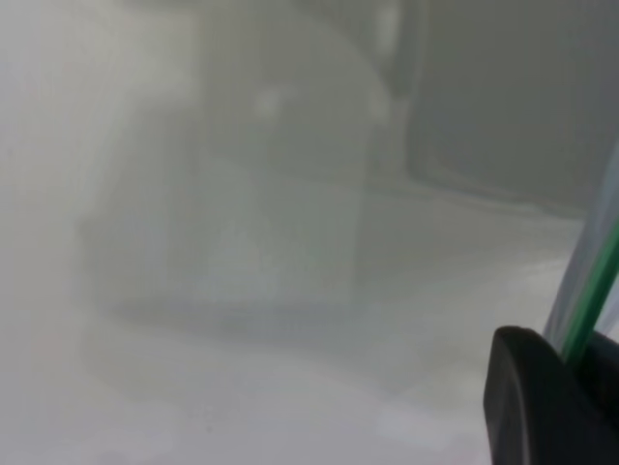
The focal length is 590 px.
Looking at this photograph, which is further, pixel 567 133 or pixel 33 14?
pixel 567 133

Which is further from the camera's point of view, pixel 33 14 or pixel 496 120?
pixel 496 120

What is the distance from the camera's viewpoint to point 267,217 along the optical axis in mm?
198

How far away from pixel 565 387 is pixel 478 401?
6.21 inches

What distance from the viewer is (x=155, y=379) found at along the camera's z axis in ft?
0.726

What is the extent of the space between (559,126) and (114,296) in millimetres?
161

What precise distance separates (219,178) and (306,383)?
9.2cm

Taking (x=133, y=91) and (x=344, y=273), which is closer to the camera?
(x=133, y=91)

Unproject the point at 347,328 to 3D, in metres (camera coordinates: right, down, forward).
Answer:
(0.012, 0.034, 0.225)

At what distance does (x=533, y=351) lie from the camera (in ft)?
0.375

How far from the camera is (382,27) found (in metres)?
0.174

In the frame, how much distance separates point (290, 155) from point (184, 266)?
5.3 centimetres

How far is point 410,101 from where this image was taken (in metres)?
0.188

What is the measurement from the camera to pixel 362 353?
23.1cm

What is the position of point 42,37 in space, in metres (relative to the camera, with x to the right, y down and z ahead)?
(-0.075, -0.055, 0.163)

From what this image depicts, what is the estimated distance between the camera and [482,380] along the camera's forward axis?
0.805ft

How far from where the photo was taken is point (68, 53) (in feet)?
0.544

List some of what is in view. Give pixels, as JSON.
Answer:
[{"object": "green strip", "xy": [592, 292]}]
